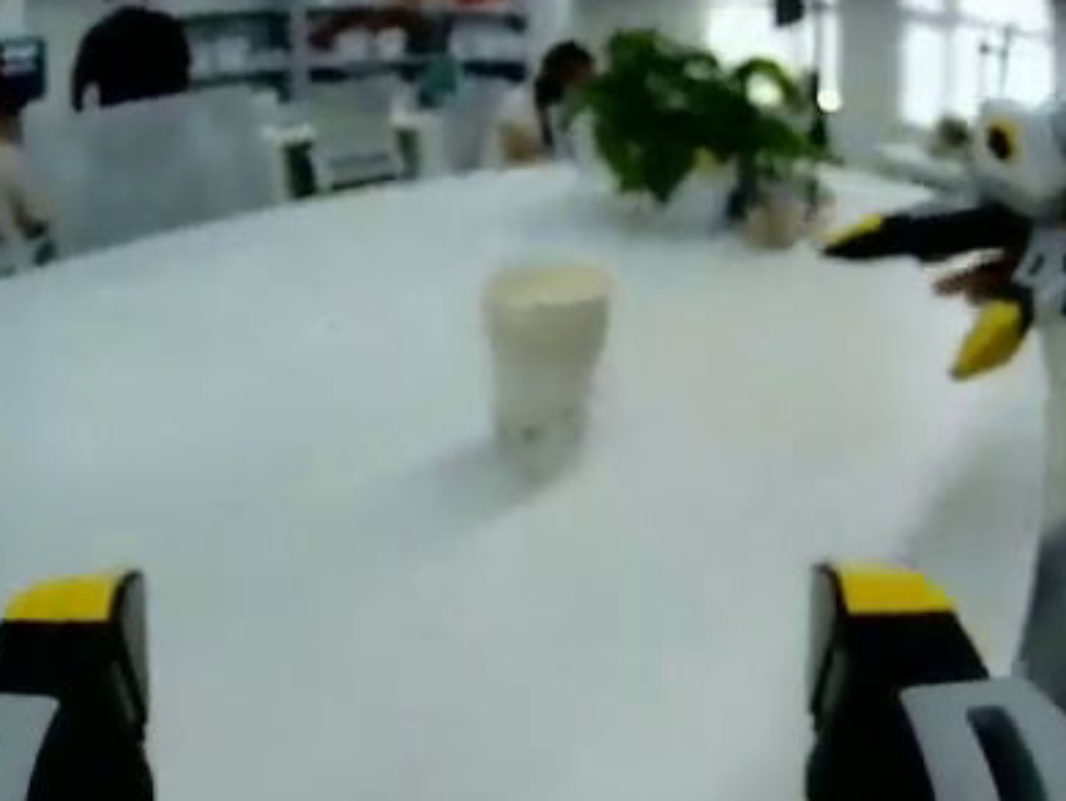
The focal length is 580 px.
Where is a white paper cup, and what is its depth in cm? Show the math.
Pixel: (545, 359)
Edges: (493, 369), (594, 369)
Span in pixels = 594 - 493 = 101 px
Real span ≈ 5.6 cm
Distance = focal length * real span / span in pixels = 580 * 5.6 / 101 = 32.2 cm
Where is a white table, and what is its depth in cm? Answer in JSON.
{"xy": [318, 750], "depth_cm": 17.7}
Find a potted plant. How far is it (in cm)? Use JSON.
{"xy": [687, 121], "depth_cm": 71.2}
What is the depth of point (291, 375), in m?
0.460
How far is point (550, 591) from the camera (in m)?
0.254
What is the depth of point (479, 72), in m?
5.754
